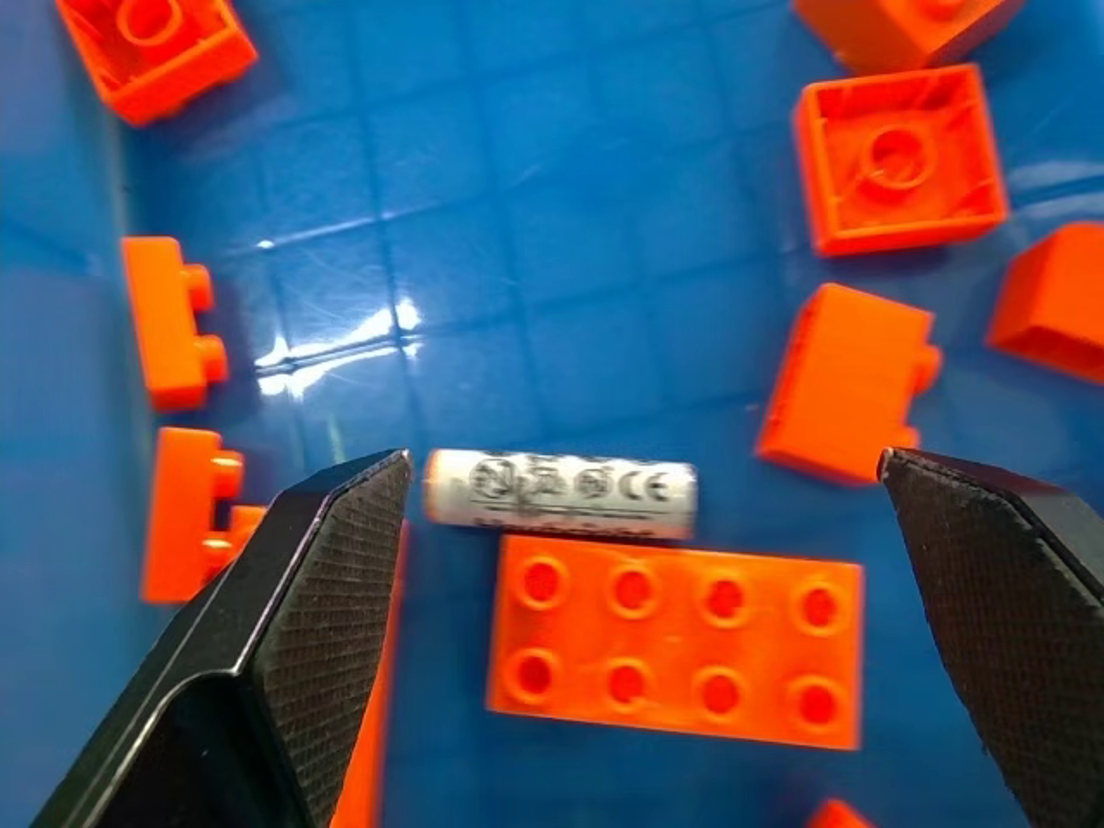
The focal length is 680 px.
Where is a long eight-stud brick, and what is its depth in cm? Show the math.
Pixel: (677, 642)
Edges: (492, 625), (860, 657)
Apparent size = sqrt((860 - 492)^2 + (657 - 625)^2) = 369 px
Real size: about 6.0 cm
Distance from the camera = focal length * real size / apparent size = 680 * 6.0 / 369 = 11.1 cm
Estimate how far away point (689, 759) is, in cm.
11.8
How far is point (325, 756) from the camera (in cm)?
6.9
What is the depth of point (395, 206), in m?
0.15
